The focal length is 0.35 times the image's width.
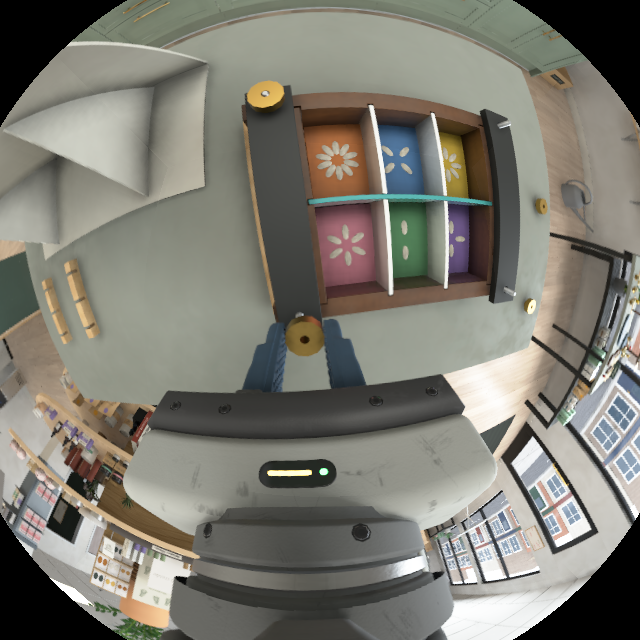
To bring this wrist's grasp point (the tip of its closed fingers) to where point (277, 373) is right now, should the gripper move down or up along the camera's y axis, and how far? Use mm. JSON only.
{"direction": "down", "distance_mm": 18}

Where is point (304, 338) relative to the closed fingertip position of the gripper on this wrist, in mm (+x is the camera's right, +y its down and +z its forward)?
(0, 4, 0)

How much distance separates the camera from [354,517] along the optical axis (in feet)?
0.109

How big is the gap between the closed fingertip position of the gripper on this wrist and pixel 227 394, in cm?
9.4

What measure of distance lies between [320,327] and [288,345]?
2.6cm

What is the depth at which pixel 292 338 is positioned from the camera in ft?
0.504

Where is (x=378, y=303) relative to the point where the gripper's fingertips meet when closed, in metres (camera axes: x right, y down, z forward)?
(0.065, -0.025, 0.041)

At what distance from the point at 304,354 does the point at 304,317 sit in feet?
0.088

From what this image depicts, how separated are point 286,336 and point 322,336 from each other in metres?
0.025

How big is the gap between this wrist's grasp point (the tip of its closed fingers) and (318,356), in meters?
0.147

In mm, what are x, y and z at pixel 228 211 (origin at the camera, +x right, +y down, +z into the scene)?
(-103, -122, 219)

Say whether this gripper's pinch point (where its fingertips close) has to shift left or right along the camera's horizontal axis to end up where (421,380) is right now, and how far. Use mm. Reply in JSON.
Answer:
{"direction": "right", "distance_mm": 48}

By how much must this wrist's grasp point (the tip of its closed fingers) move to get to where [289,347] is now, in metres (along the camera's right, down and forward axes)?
(-0.010, 0.010, -0.007)

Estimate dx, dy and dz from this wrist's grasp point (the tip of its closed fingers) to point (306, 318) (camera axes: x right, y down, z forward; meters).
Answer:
(0.002, -0.011, -0.009)

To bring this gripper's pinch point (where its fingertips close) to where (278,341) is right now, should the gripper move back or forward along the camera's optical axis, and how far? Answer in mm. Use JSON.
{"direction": "back", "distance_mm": 29}

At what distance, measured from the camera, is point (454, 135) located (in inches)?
6.33

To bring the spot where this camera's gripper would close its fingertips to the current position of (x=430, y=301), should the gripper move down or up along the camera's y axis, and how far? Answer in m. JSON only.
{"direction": "up", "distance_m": 0.028}

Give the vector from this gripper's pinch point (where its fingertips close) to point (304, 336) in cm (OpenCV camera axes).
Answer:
(0.0, 0.3, 0.3)

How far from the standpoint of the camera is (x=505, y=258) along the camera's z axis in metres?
0.179

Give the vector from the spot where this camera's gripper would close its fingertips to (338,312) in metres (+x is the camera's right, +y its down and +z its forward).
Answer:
(0.028, -0.016, 0.043)
